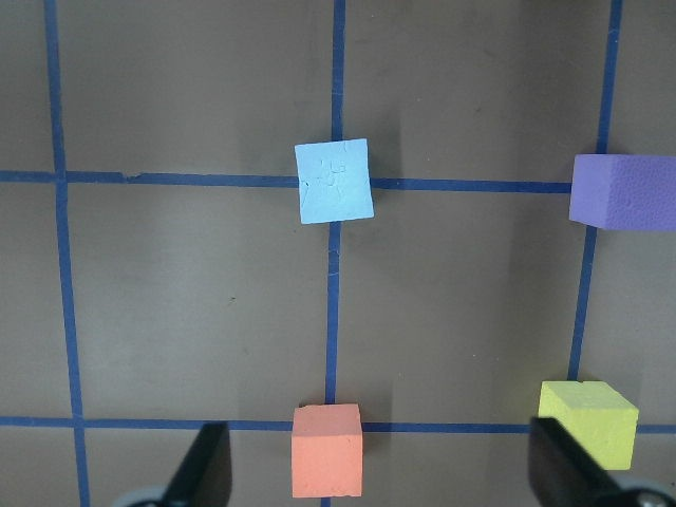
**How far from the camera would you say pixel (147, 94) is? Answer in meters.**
0.424

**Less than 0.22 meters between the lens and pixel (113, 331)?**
no

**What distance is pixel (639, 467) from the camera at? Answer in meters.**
0.499

